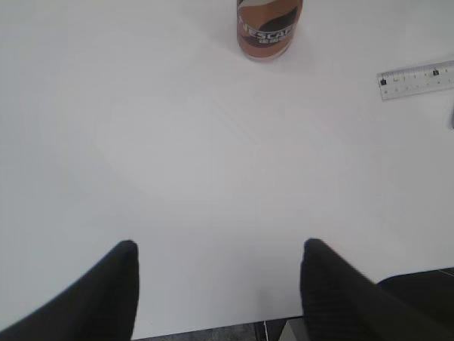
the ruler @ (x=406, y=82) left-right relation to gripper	right
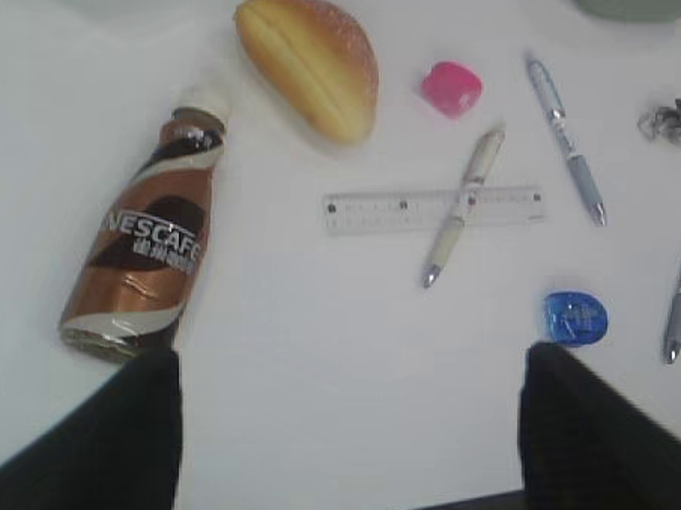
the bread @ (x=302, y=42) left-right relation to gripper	left
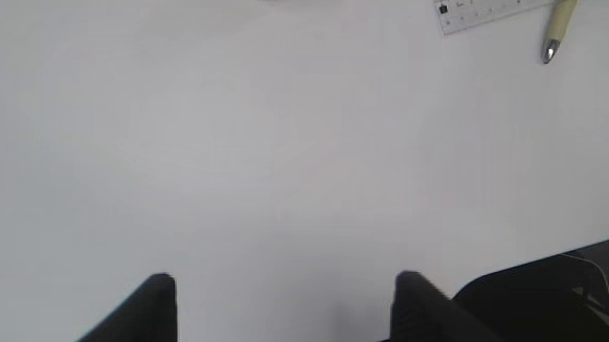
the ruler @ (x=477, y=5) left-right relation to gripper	right
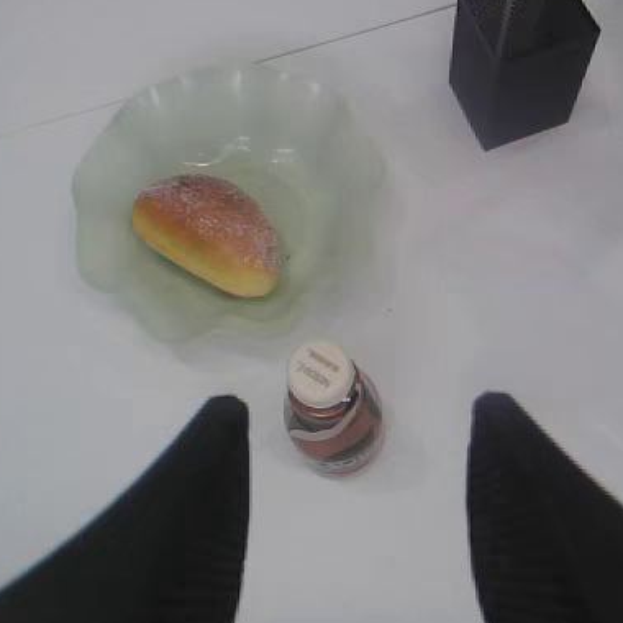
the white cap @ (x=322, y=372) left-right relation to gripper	left
